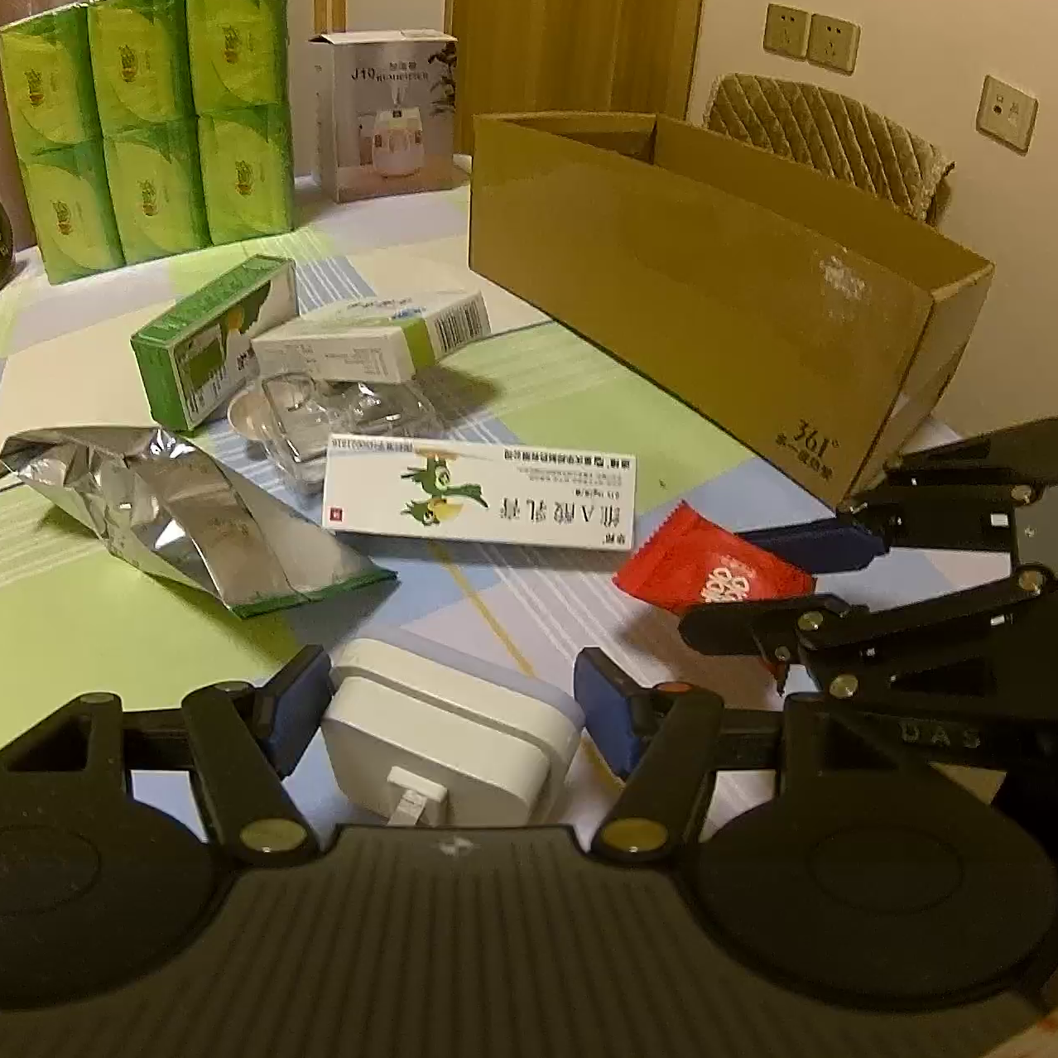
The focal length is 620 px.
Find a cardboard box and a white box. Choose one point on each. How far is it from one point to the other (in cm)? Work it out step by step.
Cardboard box: at (809, 315), depth ~ 24.8 cm
White box: at (468, 492), depth ~ 24.1 cm
Offset across the image ~ 18.3 cm
Depth offset = 24.8 - 24.1 = 0.7 cm
Distance = sqrt(offset across the image**2 + depth offset**2) = sqrt(18.3**2 + 0.7**2) = 18.3 cm
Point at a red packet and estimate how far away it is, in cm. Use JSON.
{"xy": [690, 562], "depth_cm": 19.1}
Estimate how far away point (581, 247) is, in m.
0.36
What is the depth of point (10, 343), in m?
0.38
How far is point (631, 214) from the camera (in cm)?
31.1
